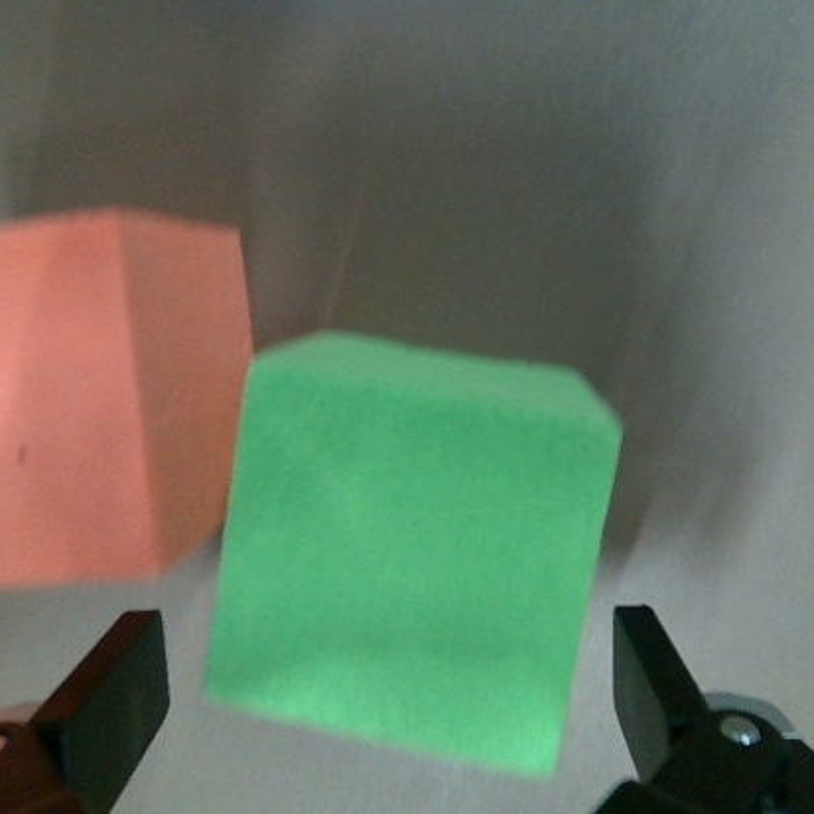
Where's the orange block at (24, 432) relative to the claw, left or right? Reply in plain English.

Pretty sure it's left.

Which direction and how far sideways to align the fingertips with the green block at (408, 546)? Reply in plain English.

About 0.005 meters to the right, I think.

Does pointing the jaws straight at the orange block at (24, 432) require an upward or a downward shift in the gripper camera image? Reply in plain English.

Up, in the image.

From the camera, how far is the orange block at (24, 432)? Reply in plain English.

Estimated at 0.125 meters.

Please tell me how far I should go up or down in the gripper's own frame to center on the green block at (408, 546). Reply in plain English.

Around 0.033 meters up, I think.

